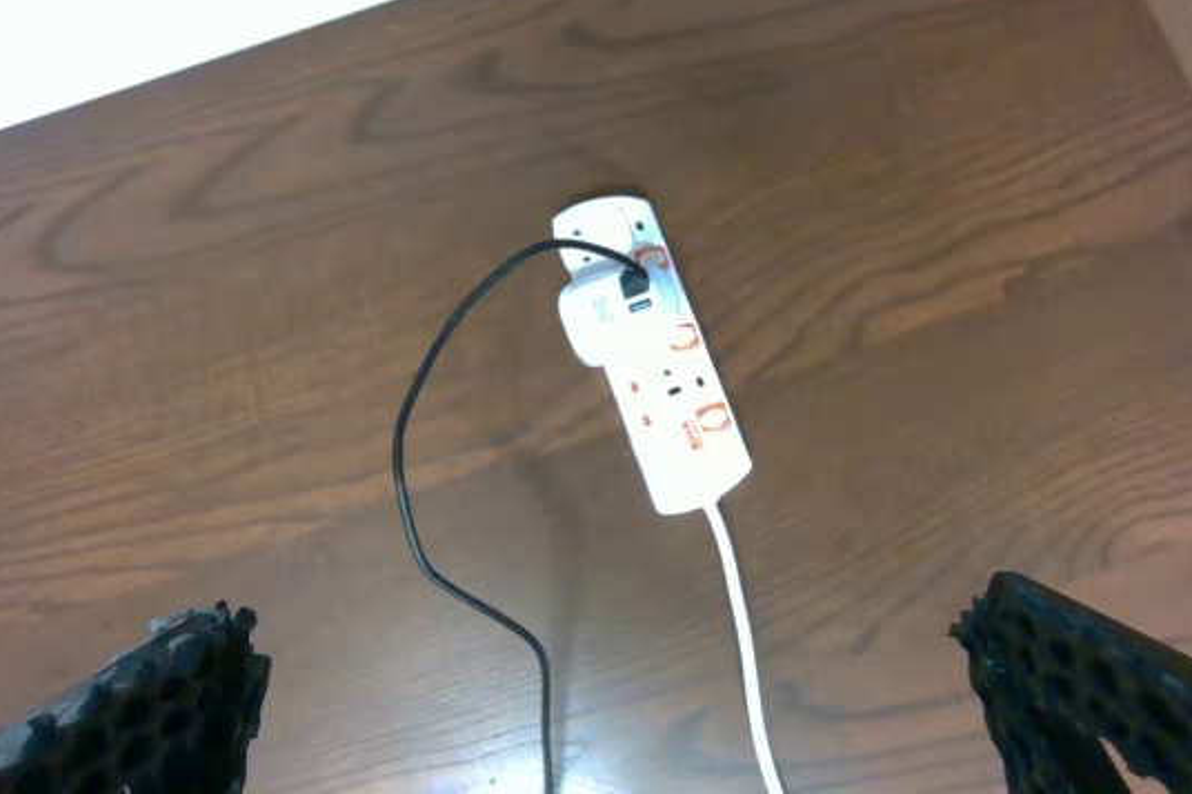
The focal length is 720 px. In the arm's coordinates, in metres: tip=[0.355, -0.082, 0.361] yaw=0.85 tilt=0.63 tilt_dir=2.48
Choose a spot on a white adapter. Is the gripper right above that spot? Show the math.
White adapter: at (628, 319)
Going straight down, the gripper lands at: (615, 562)
Gap right in the image ≈ 0.008 m
Gap up in the image ≈ 0.141 m
Image right, in the arm's axes = (cos(yaw), sin(yaw)) = (cos(0.85), sin(0.85)) = (0.660, 0.751)
Image up, in the arm's axes = (-sin(yaw), cos(yaw)) = (-0.751, 0.660)
Move = gap right × image right + gap up × image up = 0.008 × (0.660, 0.751) + 0.141 × (-0.751, 0.660) = (-0.101, 0.099) m
New position = tip + move = (0.355, -0.082) + (-0.101, 0.099) = (0.254, 0.017) m
Length of the move = √((-0.101)² + 0.099²) = 0.141 m
Lined up (within 0.02 m)? 0.141 ≥ 0.02, so no
